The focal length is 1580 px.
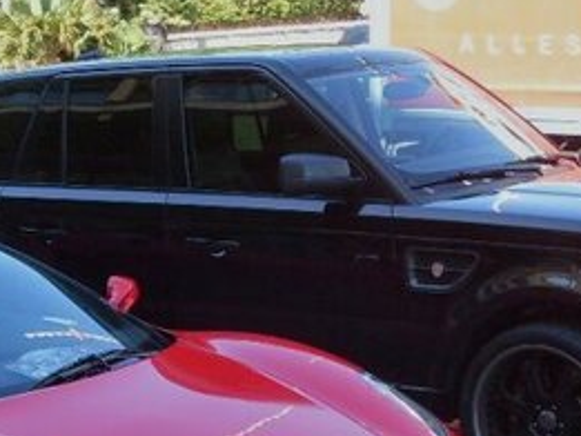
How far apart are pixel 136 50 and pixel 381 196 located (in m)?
25.8

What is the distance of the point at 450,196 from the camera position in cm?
634

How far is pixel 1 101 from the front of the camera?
300 inches

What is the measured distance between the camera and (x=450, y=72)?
24.2 feet

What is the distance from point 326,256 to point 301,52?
1.05 meters

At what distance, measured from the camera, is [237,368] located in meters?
5.00

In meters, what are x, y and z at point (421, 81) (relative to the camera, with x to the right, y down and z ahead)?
(0.57, -0.60, 7.02)

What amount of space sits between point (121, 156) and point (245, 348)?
2.08 metres

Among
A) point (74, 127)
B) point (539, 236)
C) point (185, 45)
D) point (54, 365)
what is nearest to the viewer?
point (54, 365)

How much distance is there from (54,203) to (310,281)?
4.68 ft

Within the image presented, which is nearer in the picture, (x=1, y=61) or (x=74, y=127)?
(x=74, y=127)

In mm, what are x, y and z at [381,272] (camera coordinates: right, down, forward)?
(364, 218, 6318)

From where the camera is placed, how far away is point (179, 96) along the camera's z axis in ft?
22.8

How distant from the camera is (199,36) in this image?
4802cm

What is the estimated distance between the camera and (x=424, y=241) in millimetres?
6209

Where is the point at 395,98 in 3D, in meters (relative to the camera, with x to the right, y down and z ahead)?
(0.44, -0.50, 6.79)

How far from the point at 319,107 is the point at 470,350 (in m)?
1.18

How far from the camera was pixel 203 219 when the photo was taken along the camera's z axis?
22.2ft

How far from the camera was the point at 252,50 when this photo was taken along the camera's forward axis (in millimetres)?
7208

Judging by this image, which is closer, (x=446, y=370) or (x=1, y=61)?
(x=446, y=370)

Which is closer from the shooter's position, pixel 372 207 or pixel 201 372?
pixel 201 372

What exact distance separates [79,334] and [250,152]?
1.93 meters

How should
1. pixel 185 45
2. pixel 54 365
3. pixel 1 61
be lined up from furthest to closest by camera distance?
pixel 185 45 > pixel 1 61 > pixel 54 365
